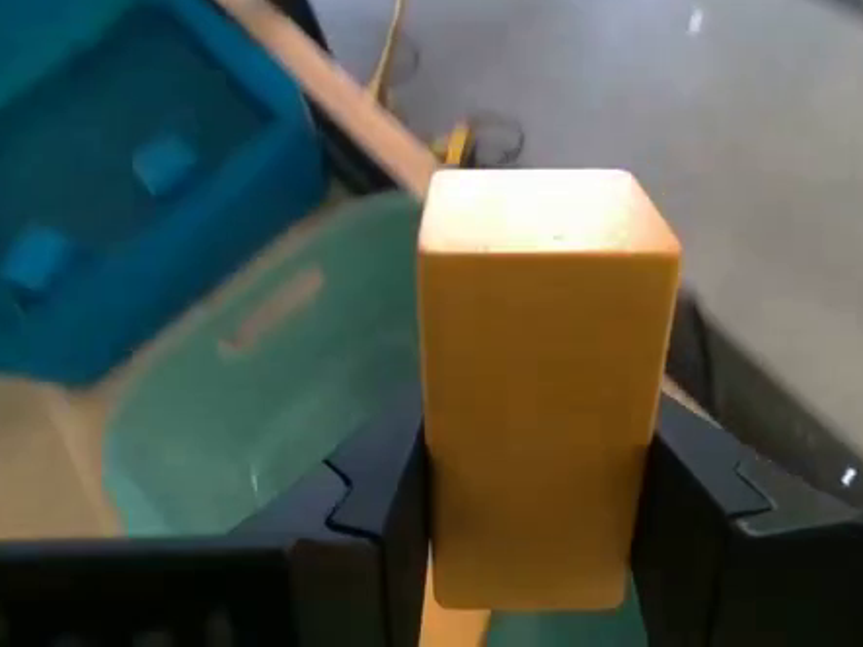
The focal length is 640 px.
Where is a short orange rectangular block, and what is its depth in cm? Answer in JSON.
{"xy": [550, 250], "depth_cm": 7.0}
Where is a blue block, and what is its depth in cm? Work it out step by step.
Location: (164, 160)
Opposite edges: (143, 183), (184, 142)
Span in the image = √((184 − 143)² + (183 − 142)²) = 58 px
Real span ≈ 3.0 cm
Depth = focal length × real span ÷ span in the image = 640 × 3.0 ÷ 58 = 33.1 cm
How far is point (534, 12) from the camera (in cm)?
146.6
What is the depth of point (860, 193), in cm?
114.6
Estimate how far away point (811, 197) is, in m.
1.155
